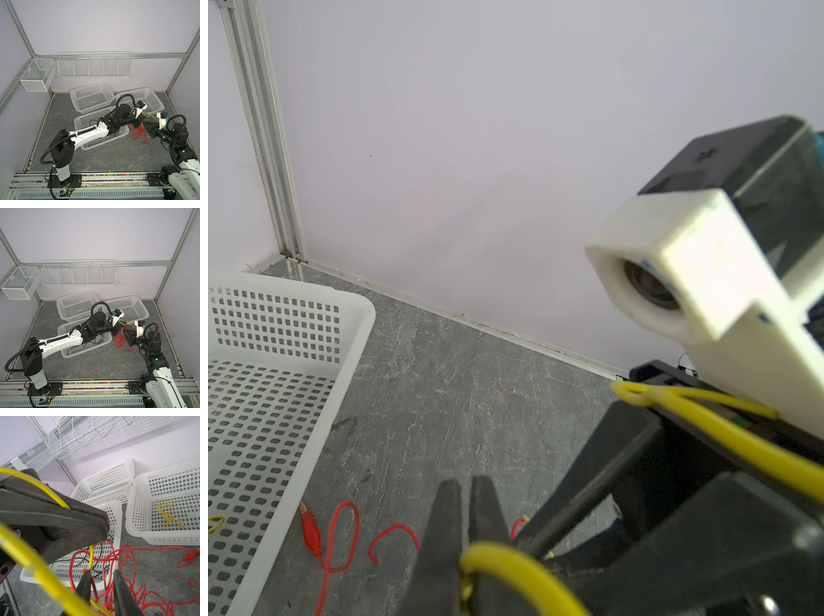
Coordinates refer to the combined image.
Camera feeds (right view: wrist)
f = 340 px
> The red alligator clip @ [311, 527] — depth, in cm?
29.8 cm
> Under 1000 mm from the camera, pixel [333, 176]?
yes
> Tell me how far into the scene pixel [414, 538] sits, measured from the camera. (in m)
0.319 m
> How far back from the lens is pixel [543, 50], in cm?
39.8 cm
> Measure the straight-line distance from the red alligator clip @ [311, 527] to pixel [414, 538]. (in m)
0.097 m
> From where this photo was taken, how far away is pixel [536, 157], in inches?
18.1 in
